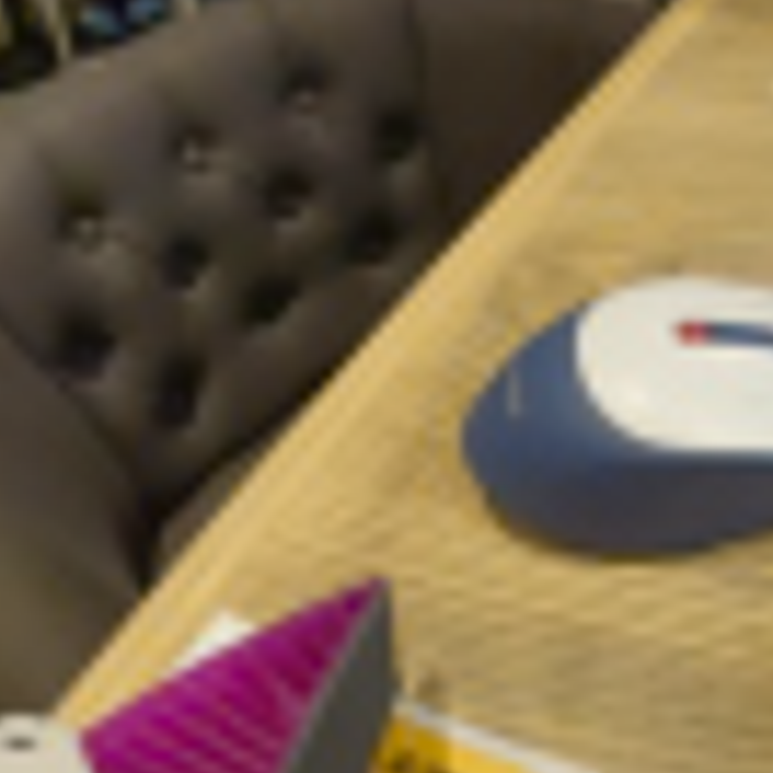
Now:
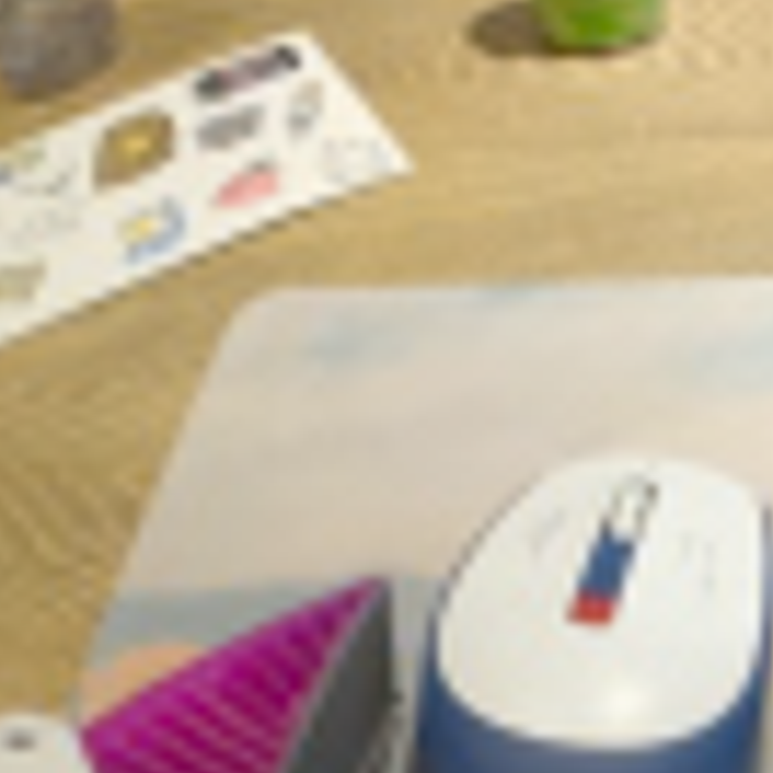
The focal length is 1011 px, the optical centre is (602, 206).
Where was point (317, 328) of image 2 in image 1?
out of view
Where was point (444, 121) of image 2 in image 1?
out of view
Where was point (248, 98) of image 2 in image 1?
out of view
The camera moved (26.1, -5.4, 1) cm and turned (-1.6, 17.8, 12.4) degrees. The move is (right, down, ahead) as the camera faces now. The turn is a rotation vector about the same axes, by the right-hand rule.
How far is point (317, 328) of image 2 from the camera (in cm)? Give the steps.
In image 1: out of view, so can't triangulate
Estimated depth ≈ 29.9 cm
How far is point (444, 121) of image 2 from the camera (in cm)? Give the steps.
In image 1: out of view, so can't triangulate
Estimated depth ≈ 39.1 cm
